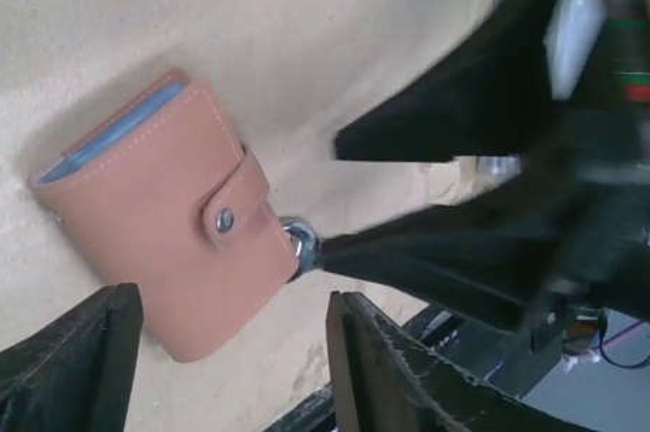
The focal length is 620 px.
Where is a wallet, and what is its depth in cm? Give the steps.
Pixel: (152, 189)
Edges: (104, 279), (255, 158)
Size in pixels = sqrt((255 - 104)^2 + (279 - 158)^2) = 193 px
Actual size ≈ 7.7 cm
Distance from the camera = focal length * actual size / size in pixels = 620 * 7.7 / 193 = 24.7 cm
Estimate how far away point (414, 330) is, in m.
0.41
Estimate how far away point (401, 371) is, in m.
0.09
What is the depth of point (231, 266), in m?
0.26
